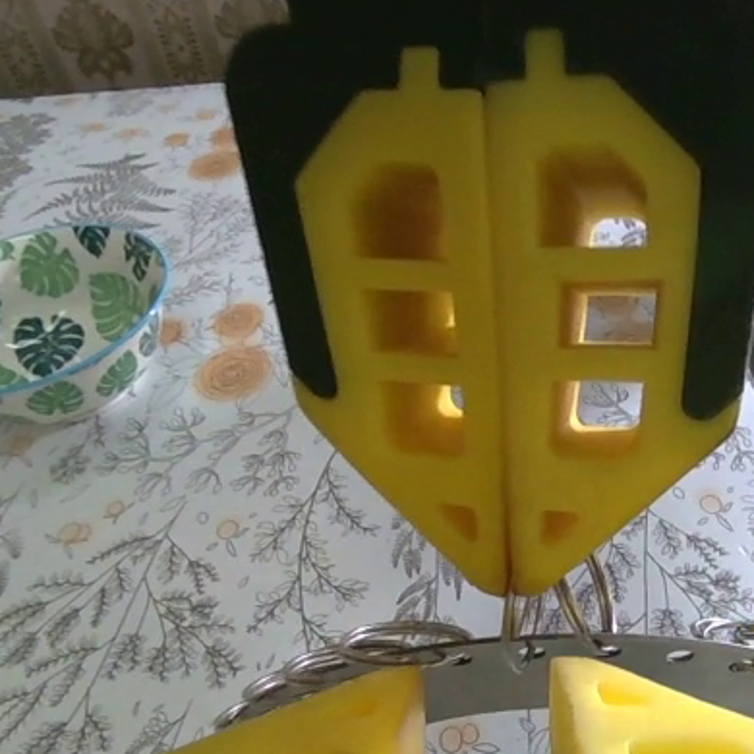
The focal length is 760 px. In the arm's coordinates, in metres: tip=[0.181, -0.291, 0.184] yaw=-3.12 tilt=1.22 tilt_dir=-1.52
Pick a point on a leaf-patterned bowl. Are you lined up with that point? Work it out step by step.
Leaf-patterned bowl: pixel (37, 327)
Spot straight below the gripper: below the image
Offset right in the image ≈ -0.241 m
Offset up in the image ≈ 0.266 m
Image right, in the arm's axes = (cos(yaw), sin(yaw)) = (cos(-3.12), sin(-3.12)) = (-1.000, -0.022)
Image up, in the arm's axes = (-sin(yaw), cos(yaw)) = (0.022, -1.000)
Move = offset right · image right + offset up · image up = -0.241 · (-1.000, -0.022) + 0.266 · (0.022, -1.000) = (0.247, -0.261) m
Goal = tip + move = (0.181, -0.291) + (0.247, -0.261) = (0.428, -0.552) m
Distance to move = √(0.247² + (-0.261)²) = 0.359 m
Lined up (within 0.02 m)? 0.359 ≥ 0.02, so no
